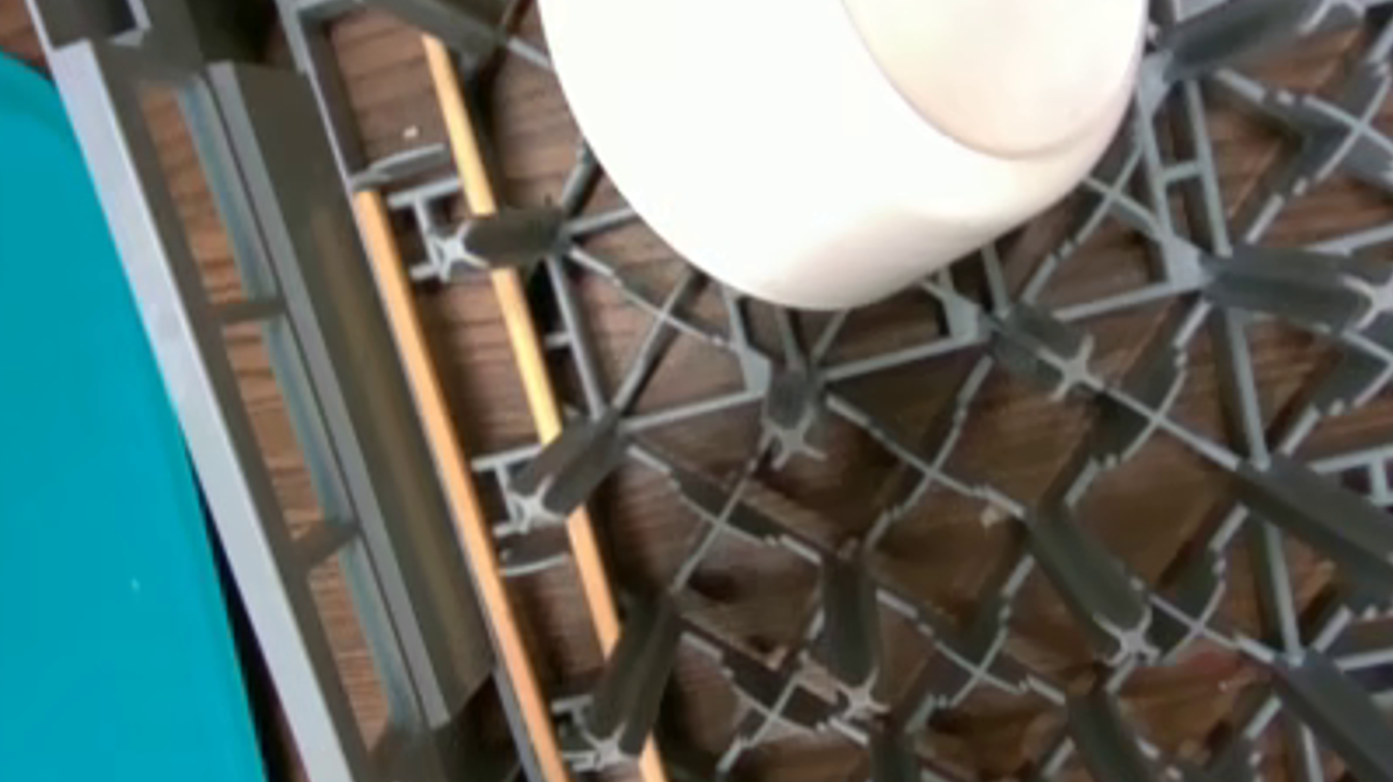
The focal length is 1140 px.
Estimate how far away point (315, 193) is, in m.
0.271
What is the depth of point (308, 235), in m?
0.263
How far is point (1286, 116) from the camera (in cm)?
25.6
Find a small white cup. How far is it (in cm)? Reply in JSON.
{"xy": [850, 26], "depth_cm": 17.1}
